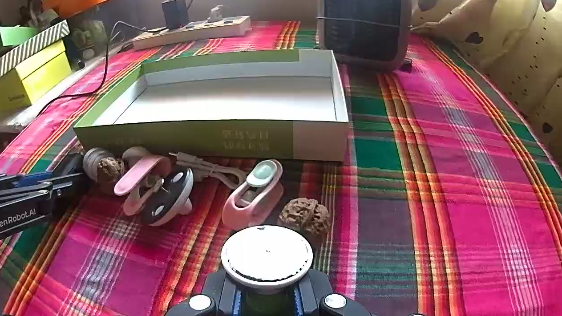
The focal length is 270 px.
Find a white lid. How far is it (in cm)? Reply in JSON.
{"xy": [266, 254], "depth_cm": 9.6}
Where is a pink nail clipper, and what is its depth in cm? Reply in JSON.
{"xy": [254, 191], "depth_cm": 16.6}
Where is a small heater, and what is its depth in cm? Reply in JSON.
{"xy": [363, 15], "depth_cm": 26.6}
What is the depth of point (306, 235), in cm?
13.9
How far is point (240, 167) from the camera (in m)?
0.203
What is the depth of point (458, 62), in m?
0.358
